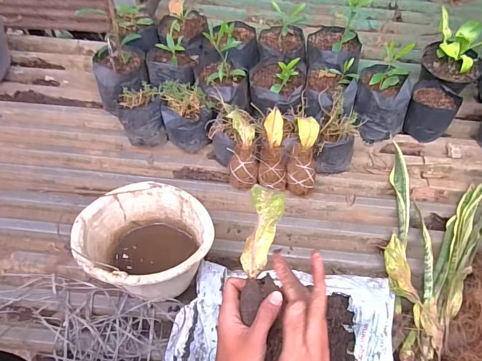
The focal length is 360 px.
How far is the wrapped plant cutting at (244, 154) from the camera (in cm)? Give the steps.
Edges: (242, 110), (243, 189)
Actual size ≈ 20.2 cm
Apparent size = √((243 - 242)² + (189 - 110)²) = 79 px
Depth = focal length × actual size / apparent size = 360 × 20.2 / 79 = 92.1 cm
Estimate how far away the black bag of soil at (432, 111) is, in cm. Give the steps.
Edges: (444, 85), (413, 138)
Actual size ≈ 18.3 cm
Apparent size = √((444 - 413)² + (138 - 85)²) = 61 px
Depth = focal length × actual size / apparent size = 360 × 18.3 / 61 = 108.0 cm
